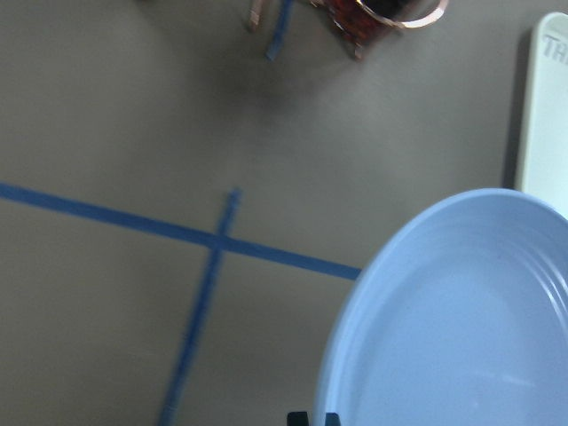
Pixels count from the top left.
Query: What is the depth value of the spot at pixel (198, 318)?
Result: 28.1cm.
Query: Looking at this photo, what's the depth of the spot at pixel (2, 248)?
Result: 25.4cm.
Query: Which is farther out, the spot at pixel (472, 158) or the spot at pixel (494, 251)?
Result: The spot at pixel (472, 158).
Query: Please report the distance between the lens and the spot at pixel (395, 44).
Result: 35.8cm.
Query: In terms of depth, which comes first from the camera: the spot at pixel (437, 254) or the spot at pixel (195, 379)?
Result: The spot at pixel (437, 254).
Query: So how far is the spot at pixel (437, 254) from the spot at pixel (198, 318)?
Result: 16.3cm.
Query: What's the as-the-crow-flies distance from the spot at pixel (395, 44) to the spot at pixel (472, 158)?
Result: 12.0cm.
